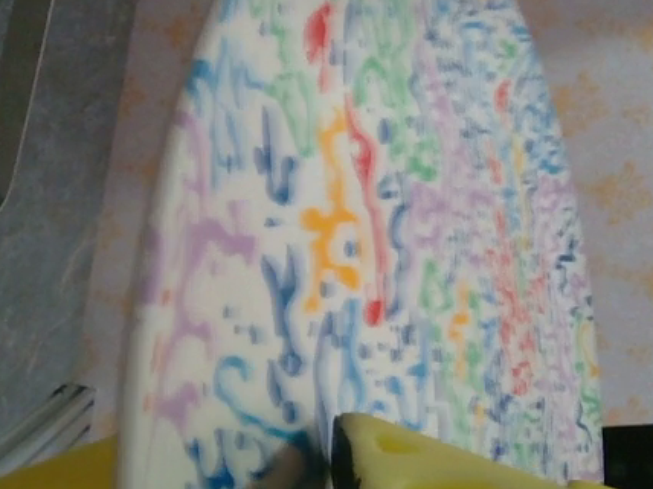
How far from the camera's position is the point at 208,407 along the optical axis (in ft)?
0.230

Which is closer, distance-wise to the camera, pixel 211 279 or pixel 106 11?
pixel 211 279

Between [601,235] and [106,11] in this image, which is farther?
[601,235]

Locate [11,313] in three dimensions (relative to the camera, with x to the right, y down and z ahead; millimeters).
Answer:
(-233, 51, 420)

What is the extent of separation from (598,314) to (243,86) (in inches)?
23.20

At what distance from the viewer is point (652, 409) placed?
1.995 feet

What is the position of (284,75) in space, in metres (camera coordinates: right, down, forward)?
(-0.007, -0.026, 0.091)

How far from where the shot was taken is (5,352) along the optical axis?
1.389ft

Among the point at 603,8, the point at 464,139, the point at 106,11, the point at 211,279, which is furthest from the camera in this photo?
the point at 603,8

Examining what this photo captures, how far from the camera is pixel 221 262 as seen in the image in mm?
74

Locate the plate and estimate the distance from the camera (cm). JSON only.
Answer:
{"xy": [386, 163], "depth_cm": 12.6}

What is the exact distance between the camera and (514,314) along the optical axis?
194 mm

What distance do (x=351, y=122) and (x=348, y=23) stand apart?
0.061 ft

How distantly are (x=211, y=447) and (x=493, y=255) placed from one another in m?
0.129

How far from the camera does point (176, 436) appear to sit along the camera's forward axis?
2.51 inches

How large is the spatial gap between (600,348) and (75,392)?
0.528 meters

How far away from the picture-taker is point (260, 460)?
0.080m

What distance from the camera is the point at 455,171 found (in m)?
0.162
